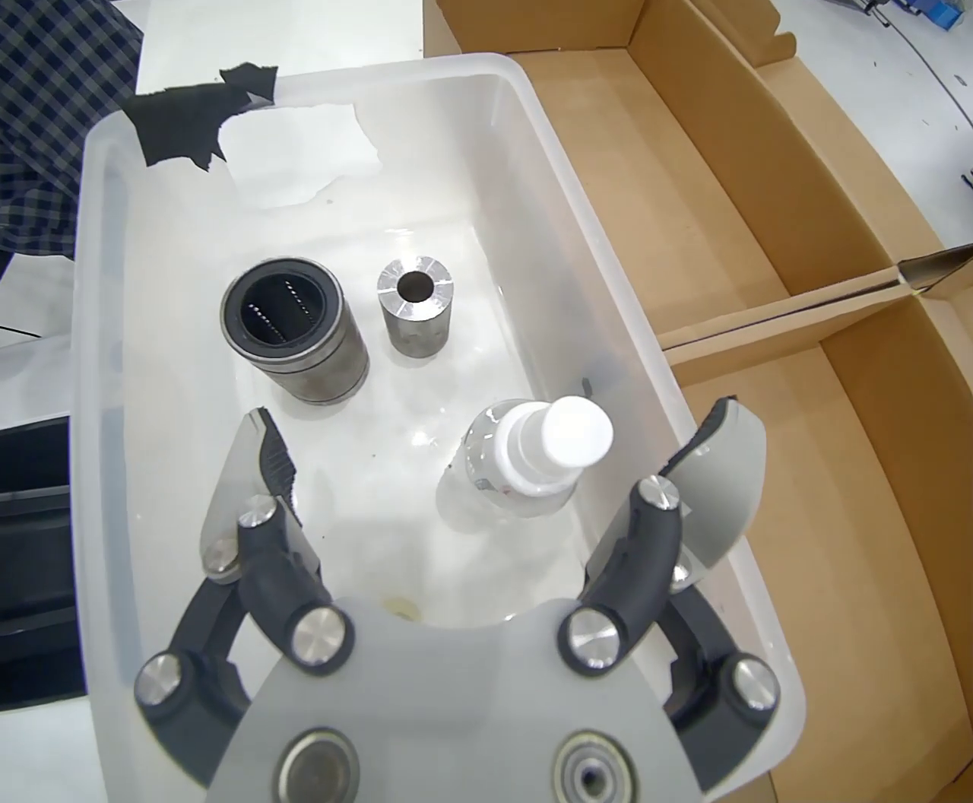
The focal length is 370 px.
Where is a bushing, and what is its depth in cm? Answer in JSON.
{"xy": [416, 306], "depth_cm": 17.7}
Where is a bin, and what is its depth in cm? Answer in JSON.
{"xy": [98, 367], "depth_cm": 11.8}
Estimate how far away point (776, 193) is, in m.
0.25
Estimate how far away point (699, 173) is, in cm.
28.9
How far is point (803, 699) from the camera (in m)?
0.10
